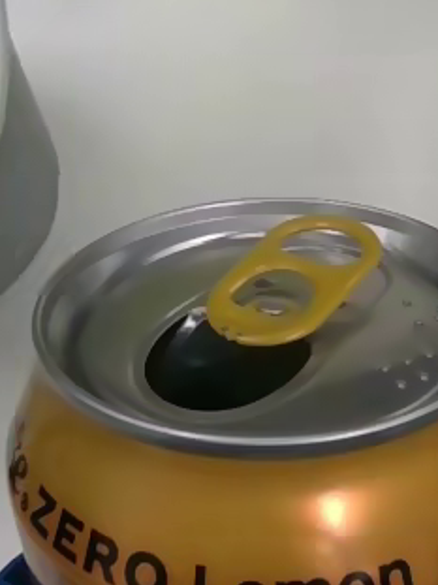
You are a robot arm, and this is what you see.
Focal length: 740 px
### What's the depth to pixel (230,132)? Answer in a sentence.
Relative to the camera, pixel (230,132) sits at a depth of 44.7 centimetres.

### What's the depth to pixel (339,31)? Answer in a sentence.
Relative to the camera, pixel (339,31) sits at a depth of 45.3 centimetres.

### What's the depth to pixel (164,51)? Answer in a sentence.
Relative to the camera, pixel (164,51) sits at a depth of 44.7 centimetres.

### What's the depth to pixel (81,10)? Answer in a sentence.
Relative to the camera, pixel (81,10) sits at a depth of 44.6 centimetres.

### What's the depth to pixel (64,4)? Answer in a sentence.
Relative to the camera, pixel (64,4) sits at a depth of 44.5 centimetres.

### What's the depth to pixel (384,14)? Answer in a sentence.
Relative to the camera, pixel (384,14) sits at a depth of 45.5 centimetres.

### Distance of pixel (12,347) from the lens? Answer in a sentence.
The distance from the camera to pixel (12,347) is 43.5 centimetres.

